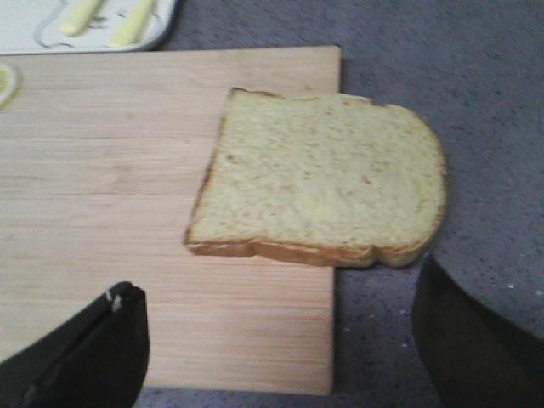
Along the hand's own axes, what displacement gets it to the cutting board @ (108, 135)? Roughly is fine. Reply in plain English. -> 119 mm left, 5 mm up and 196 mm forward to reach the cutting board @ (108, 135).
